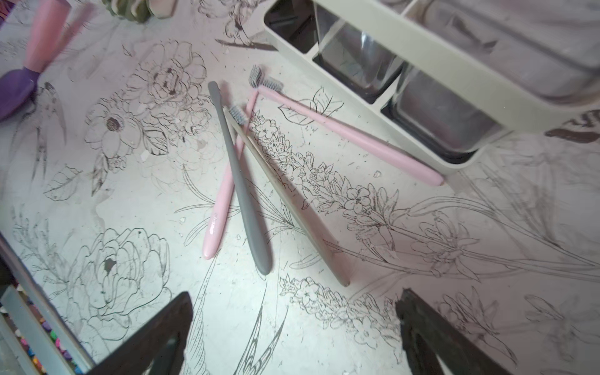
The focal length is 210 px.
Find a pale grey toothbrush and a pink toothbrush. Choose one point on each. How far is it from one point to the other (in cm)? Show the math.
Pale grey toothbrush: at (236, 116), depth ≈ 20.3 cm
Pink toothbrush: at (269, 89), depth ≈ 20.9 cm
Offset across the image ≈ 4.1 cm
Depth offset = 20.9 − 20.3 = 0.6 cm
Total distance = √(offset across the image² + depth offset²) = √(4.1² + 0.6²) = 4.1 cm
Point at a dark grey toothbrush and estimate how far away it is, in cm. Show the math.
Position in the image: (257, 242)
Opposite edges: (209, 82), (266, 274)
Apparent size = √((266 − 209)² + (274 − 82)²) = 200 px
Actual size ≈ 19.5 cm
Depth = focal length × actual size ÷ apparent size = 210 × 19.5 ÷ 200 = 20.5 cm
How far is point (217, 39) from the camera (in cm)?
24.6
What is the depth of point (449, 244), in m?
0.163
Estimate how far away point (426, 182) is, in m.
0.172
